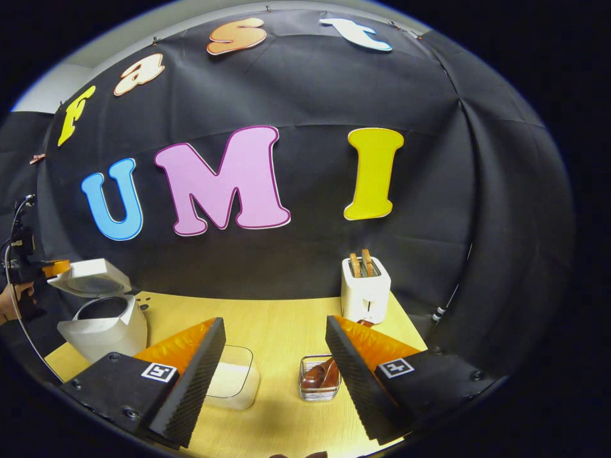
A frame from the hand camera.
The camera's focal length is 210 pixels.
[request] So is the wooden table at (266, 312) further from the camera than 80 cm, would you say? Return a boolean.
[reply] false
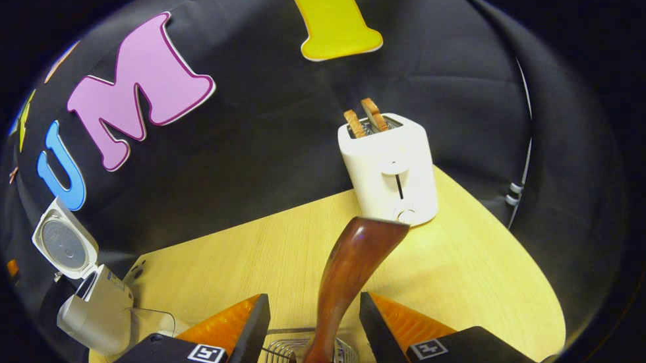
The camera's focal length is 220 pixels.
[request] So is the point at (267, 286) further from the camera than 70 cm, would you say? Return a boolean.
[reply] false
